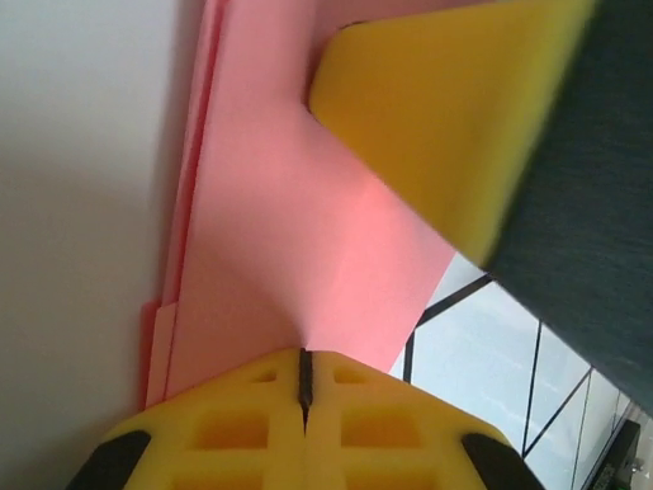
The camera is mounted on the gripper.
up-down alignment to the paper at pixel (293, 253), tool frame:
2.3 cm up
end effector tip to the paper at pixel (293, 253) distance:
2.4 cm
